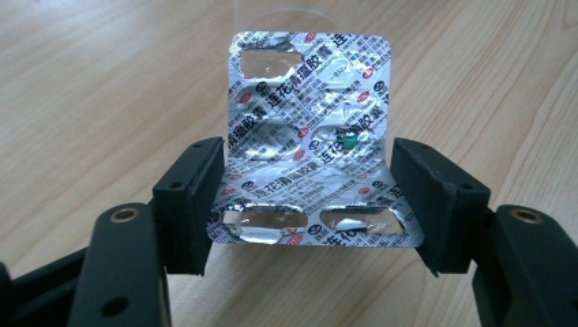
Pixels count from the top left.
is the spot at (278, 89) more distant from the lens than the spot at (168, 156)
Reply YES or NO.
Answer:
NO.
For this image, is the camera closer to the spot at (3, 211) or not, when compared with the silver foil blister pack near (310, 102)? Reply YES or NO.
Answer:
NO.
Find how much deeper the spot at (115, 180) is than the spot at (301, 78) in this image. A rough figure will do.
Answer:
4 cm.
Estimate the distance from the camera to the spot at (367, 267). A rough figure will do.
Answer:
12 cm.
